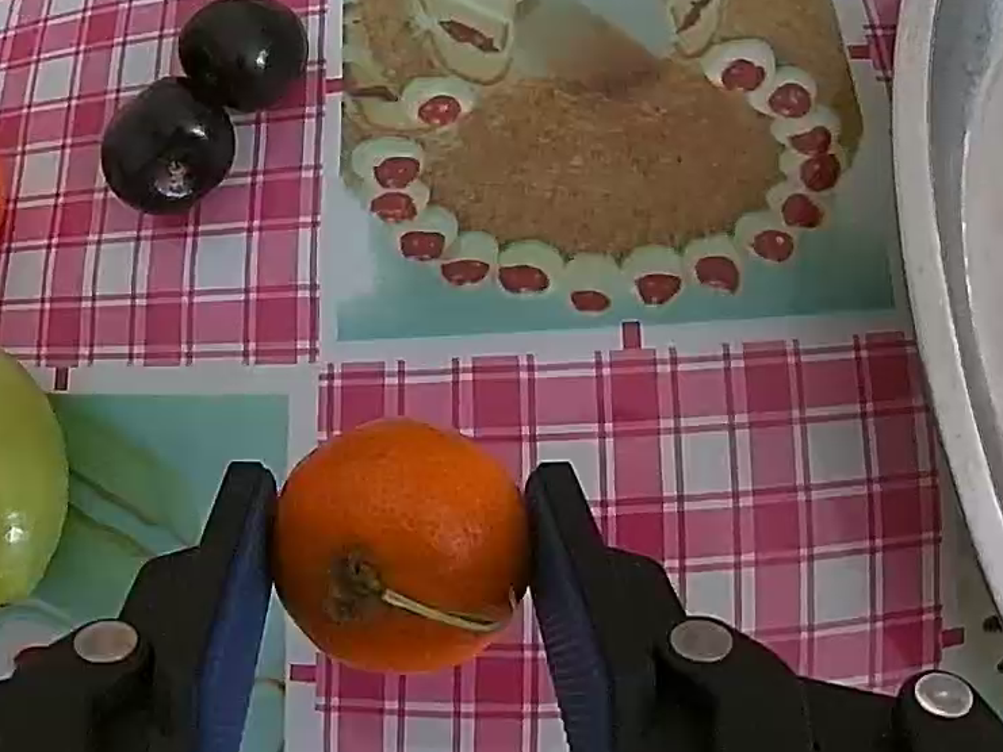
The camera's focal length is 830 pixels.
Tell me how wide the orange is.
1.3 in
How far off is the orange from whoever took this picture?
3.8 in
